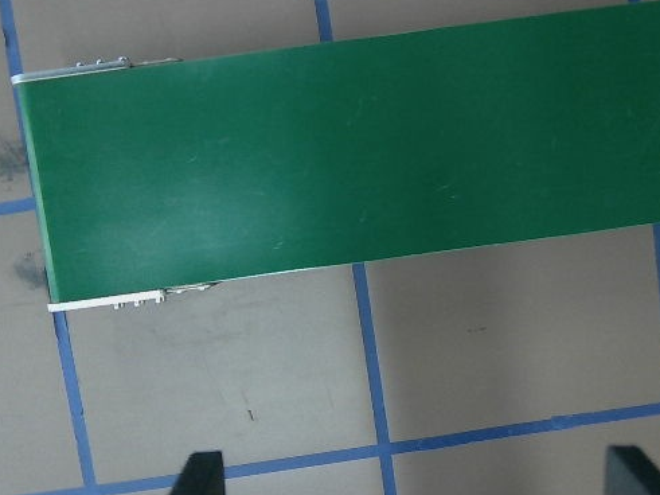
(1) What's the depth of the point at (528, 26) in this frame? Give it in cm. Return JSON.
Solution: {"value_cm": 40.8}
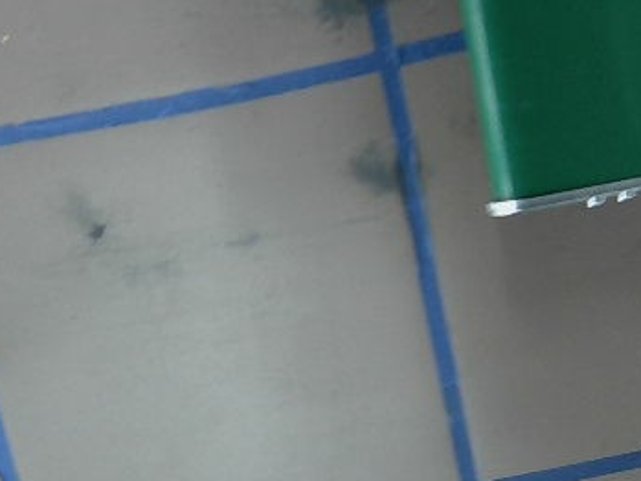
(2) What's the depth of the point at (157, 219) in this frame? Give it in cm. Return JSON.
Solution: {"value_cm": 43.8}
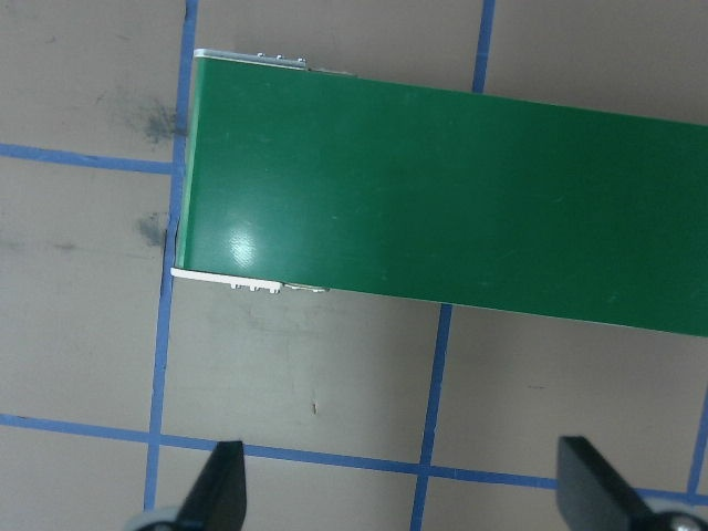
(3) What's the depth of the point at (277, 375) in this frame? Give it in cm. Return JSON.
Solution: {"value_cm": 44.9}
